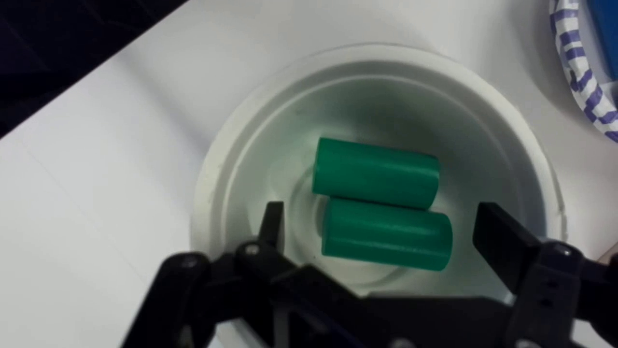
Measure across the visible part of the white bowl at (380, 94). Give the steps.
True size ≈ 15.0 cm
Edges: (220, 131), (561, 213)
Size in the image = √((561 − 220)² + (213 − 131)²) = 351 px
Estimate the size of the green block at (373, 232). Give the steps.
True size ≈ 6.4 cm
Edges: (322, 225), (452, 243)
Size in the image = √((452 − 322)² + (243 − 225)²) = 131 px
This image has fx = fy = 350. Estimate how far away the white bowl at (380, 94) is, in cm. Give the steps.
Depth = focal length × true size / size in the image = 350 × 15.0 / 351 = 15.0 cm
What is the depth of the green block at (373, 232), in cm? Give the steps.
Depth = focal length × true size / size in the image = 350 × 6.4 / 131 = 17.1 cm
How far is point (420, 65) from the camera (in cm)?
14.9
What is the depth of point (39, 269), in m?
0.19
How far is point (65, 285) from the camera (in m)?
0.19
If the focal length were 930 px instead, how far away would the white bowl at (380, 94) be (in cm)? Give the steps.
Depth = focal length × true size / size in the image = 930 × 15.0 / 351 = 39.7 cm
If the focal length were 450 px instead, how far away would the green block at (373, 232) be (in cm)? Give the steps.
Depth = focal length × true size / size in the image = 450 × 6.4 / 131 = 22.0 cm
